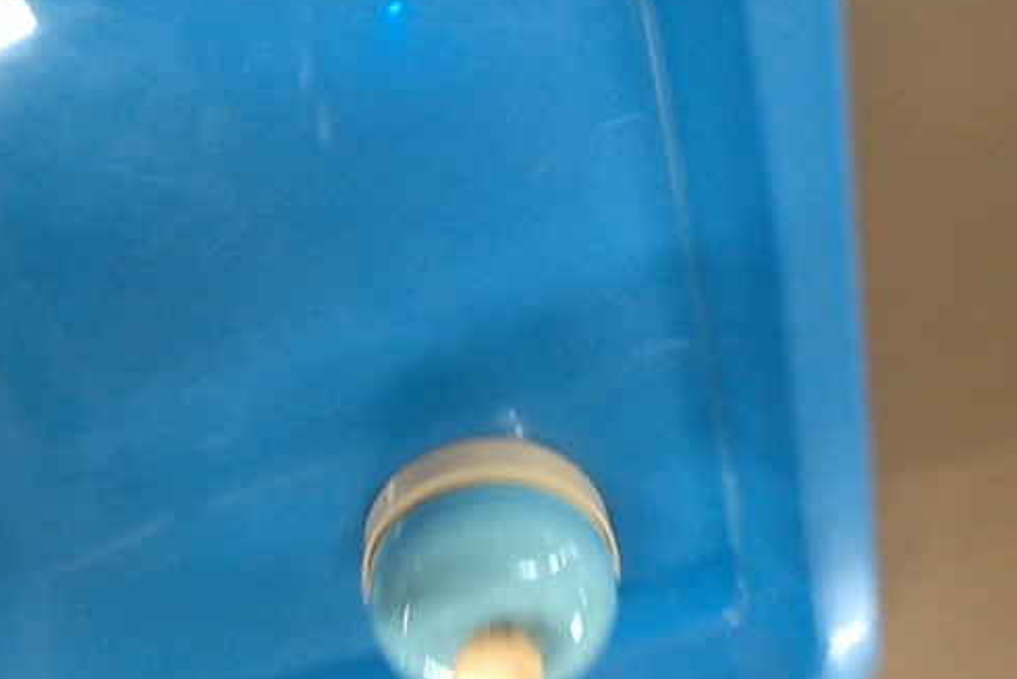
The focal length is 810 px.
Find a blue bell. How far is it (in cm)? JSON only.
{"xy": [492, 601], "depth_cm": 17.4}
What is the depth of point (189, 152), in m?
0.162
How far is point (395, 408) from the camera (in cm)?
19.4
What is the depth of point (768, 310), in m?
0.159
